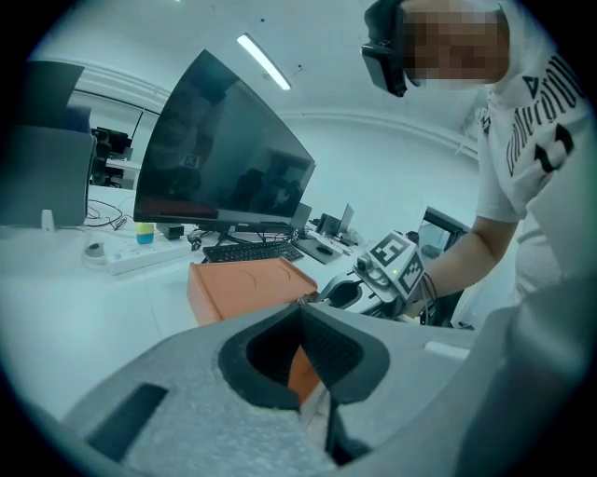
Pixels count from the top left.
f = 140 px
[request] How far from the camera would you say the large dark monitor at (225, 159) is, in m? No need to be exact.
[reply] 0.30
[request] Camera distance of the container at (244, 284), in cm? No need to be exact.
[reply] 25
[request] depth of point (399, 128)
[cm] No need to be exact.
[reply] 166
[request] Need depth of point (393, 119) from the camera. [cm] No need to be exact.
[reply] 161
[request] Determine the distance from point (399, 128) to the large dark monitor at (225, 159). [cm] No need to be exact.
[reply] 277
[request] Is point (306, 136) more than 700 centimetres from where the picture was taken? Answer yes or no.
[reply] No.
